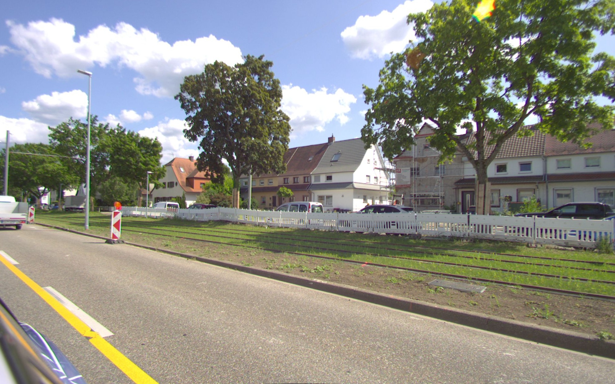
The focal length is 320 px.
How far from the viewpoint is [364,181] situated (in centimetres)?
4015

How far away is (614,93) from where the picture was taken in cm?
1099

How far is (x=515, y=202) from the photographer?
25299mm

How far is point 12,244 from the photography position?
11.1 metres

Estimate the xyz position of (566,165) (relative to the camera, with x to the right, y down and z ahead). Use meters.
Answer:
(21.13, -1.95, 25.59)

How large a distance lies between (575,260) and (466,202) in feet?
73.8

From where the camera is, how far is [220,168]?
28103mm

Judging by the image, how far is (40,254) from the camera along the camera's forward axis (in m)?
8.89

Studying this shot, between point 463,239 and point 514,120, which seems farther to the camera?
point 514,120

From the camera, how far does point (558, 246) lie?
1089cm

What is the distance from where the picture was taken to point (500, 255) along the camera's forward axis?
9.82m

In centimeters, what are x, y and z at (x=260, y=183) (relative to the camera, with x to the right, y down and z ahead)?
(-654, -115, 4941)

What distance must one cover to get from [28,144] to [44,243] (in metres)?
75.7

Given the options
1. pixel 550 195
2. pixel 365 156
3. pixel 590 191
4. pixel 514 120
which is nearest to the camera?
pixel 514 120

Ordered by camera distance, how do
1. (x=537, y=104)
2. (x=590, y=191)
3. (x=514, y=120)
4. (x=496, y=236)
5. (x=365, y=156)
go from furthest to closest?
(x=365, y=156) → (x=590, y=191) → (x=514, y=120) → (x=537, y=104) → (x=496, y=236)

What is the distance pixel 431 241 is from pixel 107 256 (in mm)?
11242

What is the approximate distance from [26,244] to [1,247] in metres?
0.84

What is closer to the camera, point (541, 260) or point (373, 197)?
point (541, 260)

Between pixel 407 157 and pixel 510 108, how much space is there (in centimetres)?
1794

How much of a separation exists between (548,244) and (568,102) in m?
6.57

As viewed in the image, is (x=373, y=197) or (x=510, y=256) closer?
(x=510, y=256)

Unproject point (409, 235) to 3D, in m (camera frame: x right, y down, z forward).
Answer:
(4.83, 1.96, 14.45)

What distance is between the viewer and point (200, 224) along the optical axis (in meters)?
23.8
